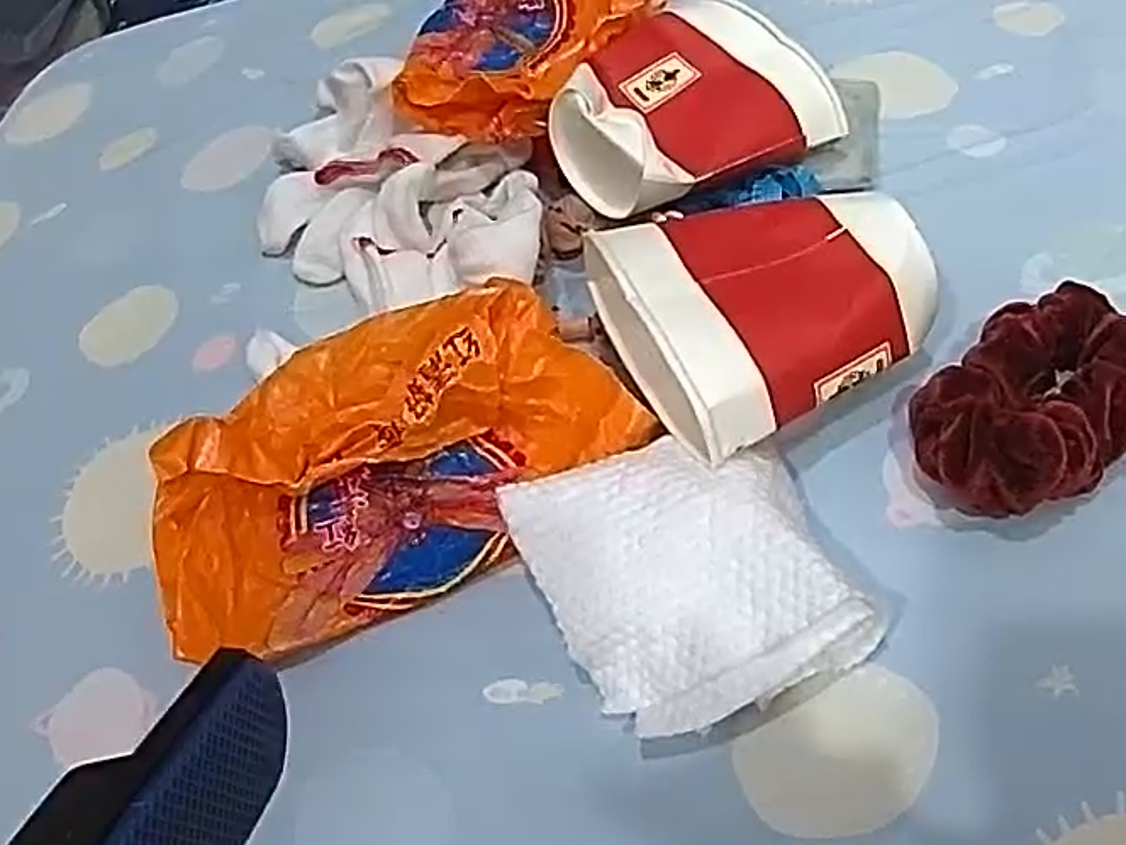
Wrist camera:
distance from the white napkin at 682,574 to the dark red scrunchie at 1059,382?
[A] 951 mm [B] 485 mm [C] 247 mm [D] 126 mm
D

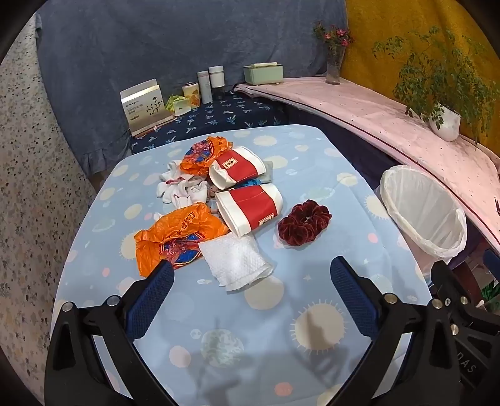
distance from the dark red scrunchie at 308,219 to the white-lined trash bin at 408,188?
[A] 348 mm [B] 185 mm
A

